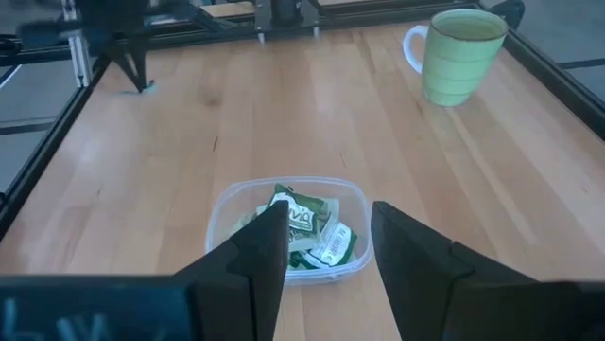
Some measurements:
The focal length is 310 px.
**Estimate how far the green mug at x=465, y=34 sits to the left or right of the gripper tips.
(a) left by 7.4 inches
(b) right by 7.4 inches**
b

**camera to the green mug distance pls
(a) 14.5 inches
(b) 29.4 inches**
a

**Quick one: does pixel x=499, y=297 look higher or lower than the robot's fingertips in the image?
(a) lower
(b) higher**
a

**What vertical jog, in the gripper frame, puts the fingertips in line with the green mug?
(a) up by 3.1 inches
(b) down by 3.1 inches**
a

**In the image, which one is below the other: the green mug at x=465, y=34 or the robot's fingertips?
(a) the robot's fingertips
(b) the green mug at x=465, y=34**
a

